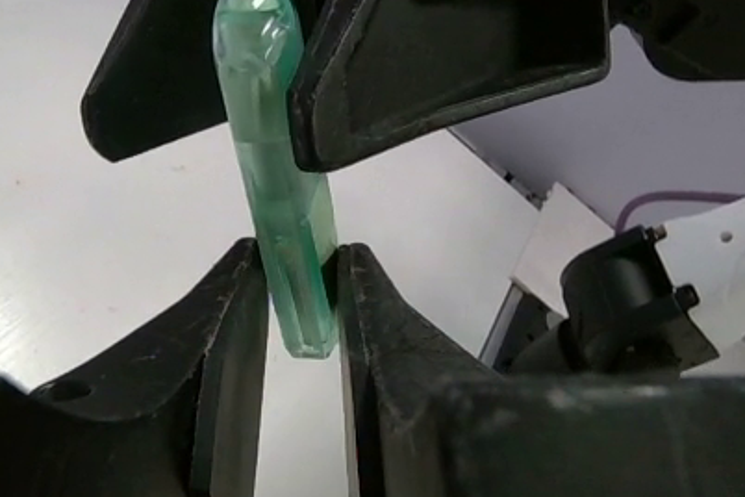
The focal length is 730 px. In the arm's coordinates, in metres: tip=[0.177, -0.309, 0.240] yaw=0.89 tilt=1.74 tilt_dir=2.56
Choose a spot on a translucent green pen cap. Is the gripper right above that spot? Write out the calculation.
Translucent green pen cap: at (282, 184)
Going straight down, the gripper lands at: (303, 254)
Offset right in the picture ~ -0.017 m
Offset up in the picture ~ -0.012 m (measured parallel to the ground, though from here the point appears above the landing spot)
Picture right, in the arm's axes = (cos(yaw), sin(yaw)) = (cos(0.89), sin(0.89)) = (0.629, 0.777)
Picture up, in the arm's axes = (-sin(yaw), cos(yaw)) = (-0.777, 0.629)
Move = offset right * picture right + offset up * picture up = -0.017 * (0.629, 0.777) + (-0.012) * (-0.777, 0.629) = (-0.001, -0.021) m
Target = tip + move = (0.177, -0.309) + (-0.001, -0.021) = (0.176, -0.330) m
Length of the move = sqrt((-0.001)**2 + (-0.021)**2) = 0.021 m
Lined up (within 0.02 m)? 0.021 >= 0.02, so no
